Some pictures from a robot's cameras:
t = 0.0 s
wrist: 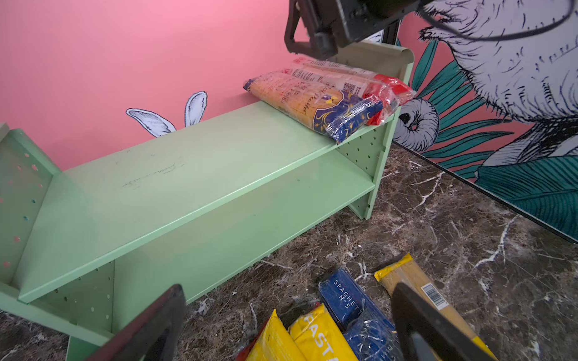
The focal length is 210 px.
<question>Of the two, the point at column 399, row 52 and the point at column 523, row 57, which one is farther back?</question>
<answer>the point at column 523, row 57</answer>
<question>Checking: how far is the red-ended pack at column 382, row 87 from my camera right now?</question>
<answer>~28.4 cm</answer>
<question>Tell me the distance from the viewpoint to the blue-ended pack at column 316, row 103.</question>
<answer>~30.1 cm</answer>
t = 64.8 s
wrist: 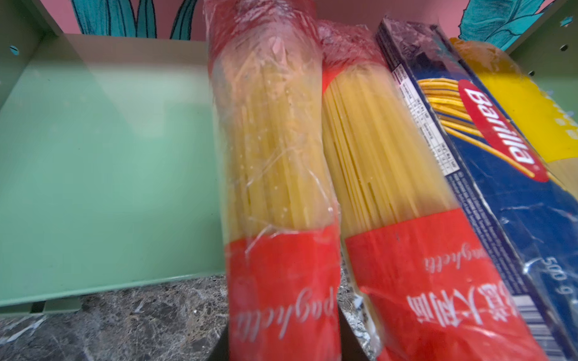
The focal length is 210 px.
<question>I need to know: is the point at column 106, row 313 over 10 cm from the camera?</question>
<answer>yes</answer>
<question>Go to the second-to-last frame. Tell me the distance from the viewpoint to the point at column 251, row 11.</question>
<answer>~45.7 cm</answer>
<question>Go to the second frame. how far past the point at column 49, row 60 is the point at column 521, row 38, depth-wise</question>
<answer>~9.0 cm</answer>
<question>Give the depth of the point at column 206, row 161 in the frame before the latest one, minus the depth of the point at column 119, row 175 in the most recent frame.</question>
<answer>16.5 cm</answer>
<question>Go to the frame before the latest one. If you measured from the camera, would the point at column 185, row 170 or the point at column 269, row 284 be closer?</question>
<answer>the point at column 185, row 170</answer>
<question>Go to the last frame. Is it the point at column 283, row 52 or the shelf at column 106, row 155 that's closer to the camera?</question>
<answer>the point at column 283, row 52</answer>
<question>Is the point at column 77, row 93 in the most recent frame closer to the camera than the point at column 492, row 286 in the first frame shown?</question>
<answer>yes</answer>
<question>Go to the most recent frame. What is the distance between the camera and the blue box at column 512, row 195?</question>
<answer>~12.2 cm</answer>
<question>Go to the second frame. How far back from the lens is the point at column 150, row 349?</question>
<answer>~19.7 cm</answer>
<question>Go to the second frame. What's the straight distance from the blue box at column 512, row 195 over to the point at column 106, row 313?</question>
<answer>~33.1 cm</answer>
